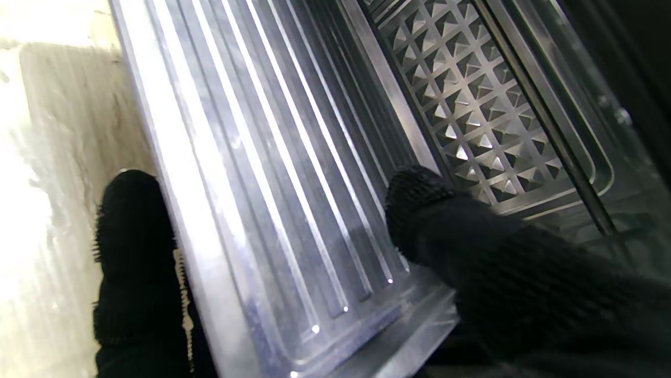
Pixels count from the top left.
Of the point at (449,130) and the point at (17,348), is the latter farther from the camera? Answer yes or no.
no
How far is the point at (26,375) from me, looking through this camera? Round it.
4 inches
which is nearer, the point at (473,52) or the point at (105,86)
the point at (105,86)
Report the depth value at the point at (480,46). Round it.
10 inches
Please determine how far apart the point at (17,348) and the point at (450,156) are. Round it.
11 inches
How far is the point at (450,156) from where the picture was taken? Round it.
11 inches
